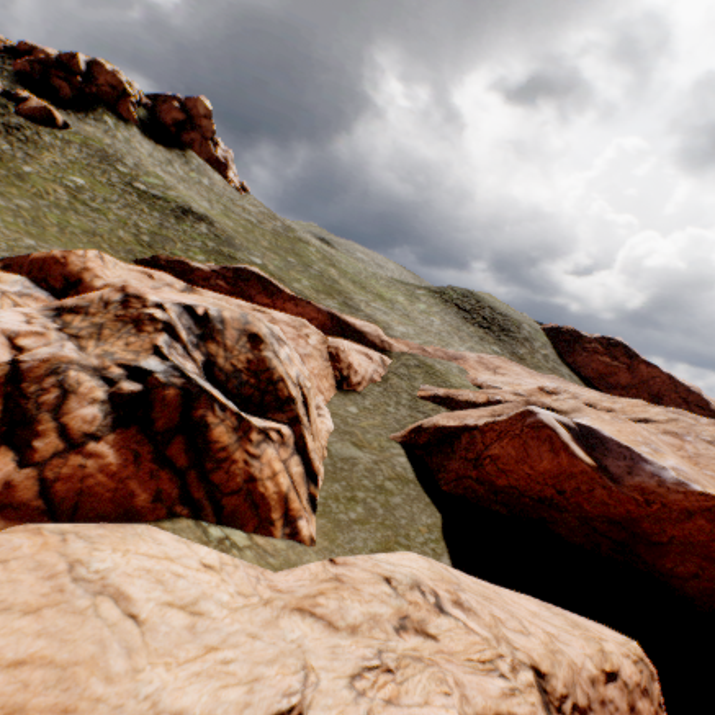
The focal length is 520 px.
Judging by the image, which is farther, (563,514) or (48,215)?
(48,215)

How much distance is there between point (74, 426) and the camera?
1372 cm

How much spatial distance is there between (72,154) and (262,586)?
48412 mm

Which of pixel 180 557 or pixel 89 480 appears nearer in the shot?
pixel 180 557

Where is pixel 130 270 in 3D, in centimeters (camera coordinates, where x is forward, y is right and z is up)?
(2786, -1107, 417)

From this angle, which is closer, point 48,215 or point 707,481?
point 707,481

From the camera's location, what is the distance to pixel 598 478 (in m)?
21.4

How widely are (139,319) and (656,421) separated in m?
28.7

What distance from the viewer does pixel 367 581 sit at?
1302cm

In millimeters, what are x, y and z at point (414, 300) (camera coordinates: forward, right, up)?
(62337, 7090, 6599)

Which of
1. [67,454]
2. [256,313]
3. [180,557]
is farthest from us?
[256,313]

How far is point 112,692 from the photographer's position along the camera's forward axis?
8.93m

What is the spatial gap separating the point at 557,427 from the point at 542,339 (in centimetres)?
4662

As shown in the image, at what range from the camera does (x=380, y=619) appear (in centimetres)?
1198

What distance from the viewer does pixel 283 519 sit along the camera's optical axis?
1744cm

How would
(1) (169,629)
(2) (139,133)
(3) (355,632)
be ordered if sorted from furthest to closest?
(2) (139,133) → (3) (355,632) → (1) (169,629)

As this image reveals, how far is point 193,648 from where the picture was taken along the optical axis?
10176 millimetres

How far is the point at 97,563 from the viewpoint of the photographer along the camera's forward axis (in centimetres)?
1128

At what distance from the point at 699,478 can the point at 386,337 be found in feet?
78.1

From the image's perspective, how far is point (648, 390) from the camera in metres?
61.5

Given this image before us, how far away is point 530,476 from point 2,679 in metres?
19.6

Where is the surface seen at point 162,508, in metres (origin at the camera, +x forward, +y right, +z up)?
(14.57, -5.15, -4.11)

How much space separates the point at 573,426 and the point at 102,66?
62105 millimetres
